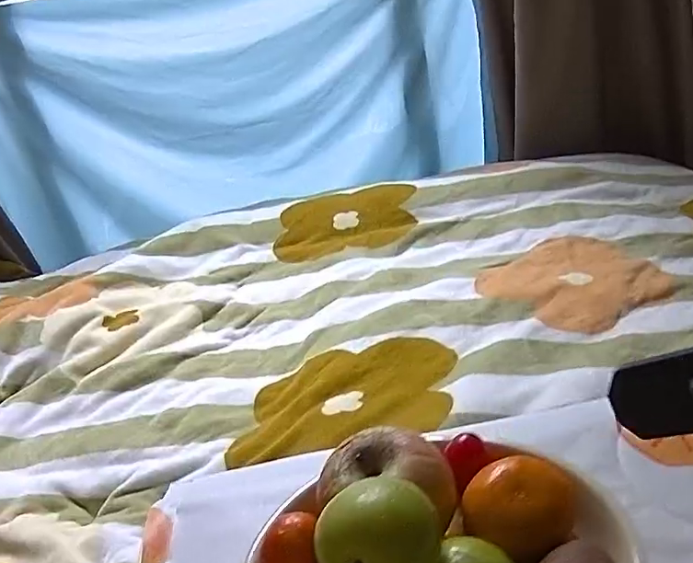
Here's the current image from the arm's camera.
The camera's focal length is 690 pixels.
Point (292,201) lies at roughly 138.8 centimeters from the camera.
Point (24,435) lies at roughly 87.7 centimeters from the camera.
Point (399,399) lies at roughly 77.0 centimeters from the camera.
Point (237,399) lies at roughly 86.0 centimeters from the camera.
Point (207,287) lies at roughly 115.5 centimeters from the camera.
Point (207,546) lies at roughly 38.3 centimeters from the camera.
